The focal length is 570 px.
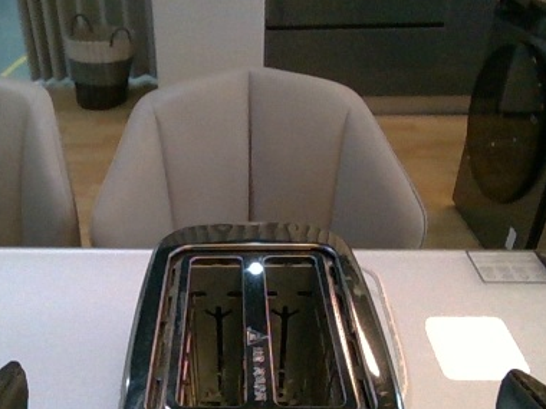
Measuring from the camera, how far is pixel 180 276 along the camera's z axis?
0.388m

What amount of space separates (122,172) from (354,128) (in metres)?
0.355

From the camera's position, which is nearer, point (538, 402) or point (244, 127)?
point (538, 402)

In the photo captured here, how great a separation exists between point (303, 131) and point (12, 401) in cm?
83.8

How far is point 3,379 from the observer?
0.086 metres

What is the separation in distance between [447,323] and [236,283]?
0.340 m

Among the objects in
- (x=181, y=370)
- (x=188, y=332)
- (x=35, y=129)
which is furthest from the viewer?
(x=35, y=129)

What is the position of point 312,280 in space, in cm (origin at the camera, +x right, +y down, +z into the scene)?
(2.8, 5.5, 41.3)

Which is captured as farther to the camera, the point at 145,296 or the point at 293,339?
the point at 293,339

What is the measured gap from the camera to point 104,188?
82.1 cm

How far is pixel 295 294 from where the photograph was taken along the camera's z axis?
1.392 ft

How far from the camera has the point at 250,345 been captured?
0.324 meters

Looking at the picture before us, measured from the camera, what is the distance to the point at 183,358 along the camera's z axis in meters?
0.322

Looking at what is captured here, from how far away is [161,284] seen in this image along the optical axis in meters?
0.376

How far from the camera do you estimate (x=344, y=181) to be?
0.912m

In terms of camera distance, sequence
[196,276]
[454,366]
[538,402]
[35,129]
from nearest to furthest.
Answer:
[538,402] < [196,276] < [454,366] < [35,129]

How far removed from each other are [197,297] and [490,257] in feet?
1.640

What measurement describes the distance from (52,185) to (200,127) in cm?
24.3

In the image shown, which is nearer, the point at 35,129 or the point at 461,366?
the point at 461,366

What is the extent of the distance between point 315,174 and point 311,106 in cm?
10.4

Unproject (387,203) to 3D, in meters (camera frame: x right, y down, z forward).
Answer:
(0.166, -0.001, 0.867)

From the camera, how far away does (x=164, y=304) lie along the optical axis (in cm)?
35.7

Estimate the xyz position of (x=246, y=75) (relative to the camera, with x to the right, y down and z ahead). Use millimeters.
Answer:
(-43, -198, 906)
